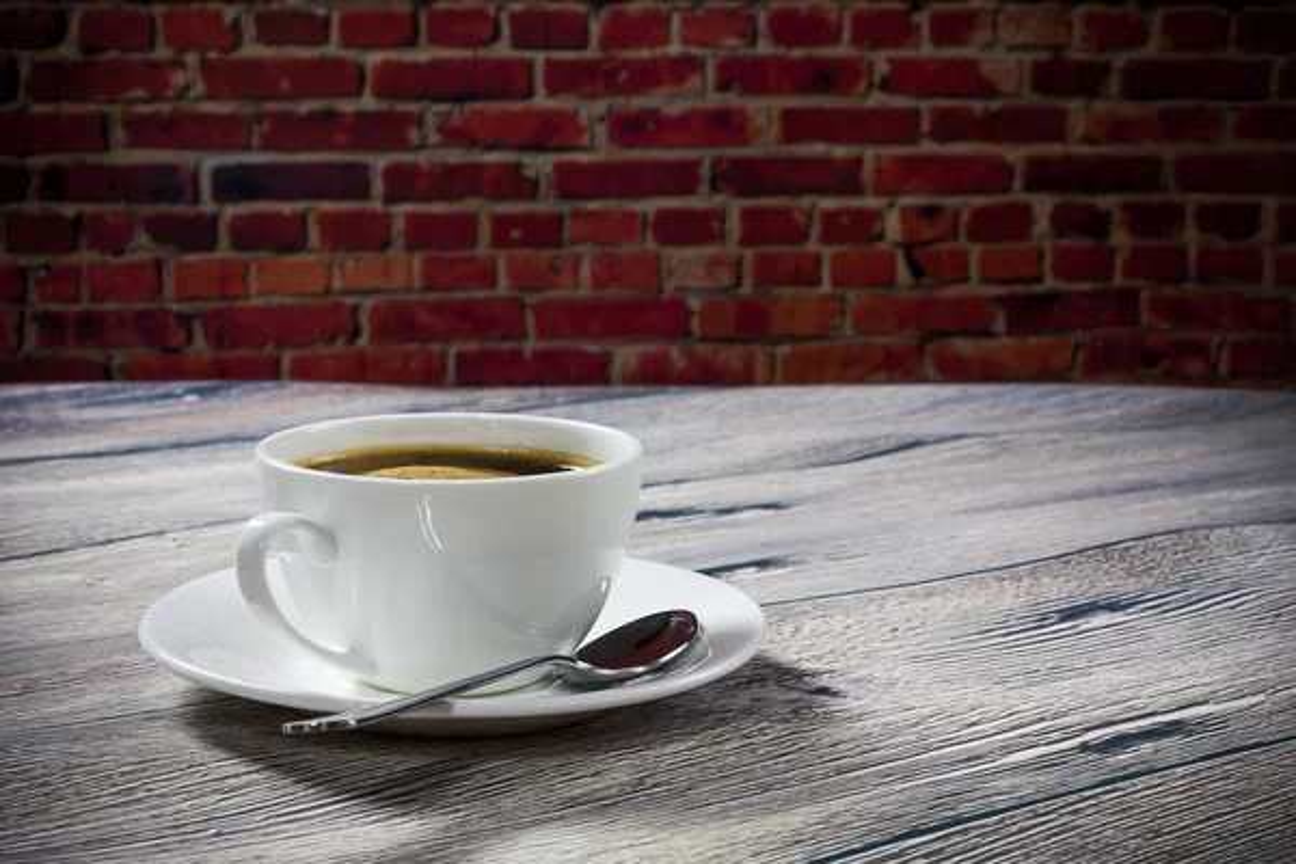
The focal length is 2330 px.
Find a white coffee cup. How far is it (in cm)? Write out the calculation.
Pixel: (437, 547)
Opposite edges: (238, 569), (631, 525)
Size in pixels = √((631 - 238)² + (569 - 525)²) = 395 px
Physical size ≈ 9.5 cm
Depth = focal length × physical size / size in pixels = 2330 × 9.5 / 395 = 56.0 cm
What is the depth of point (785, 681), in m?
0.584
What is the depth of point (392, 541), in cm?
54.9
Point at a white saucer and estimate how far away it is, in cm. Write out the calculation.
Pixel: (307, 683)
Opposite edges: (156, 657), (761, 640)
Size in pixels = √((761 - 156)² + (657 - 640)²) = 605 px
Physical size ≈ 14.9 cm
Depth = focal length × physical size / size in pixels = 2330 × 14.9 / 605 = 57.4 cm
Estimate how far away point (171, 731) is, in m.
0.546
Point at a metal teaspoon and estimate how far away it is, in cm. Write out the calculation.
Pixel: (577, 670)
Opposite edges: (284, 731), (698, 631)
Size in pixels = √((698 - 284)² + (731 - 631)²) = 426 px
Physical size ≈ 10.4 cm
Depth = focal length × physical size / size in pixels = 2330 × 10.4 / 426 = 56.9 cm
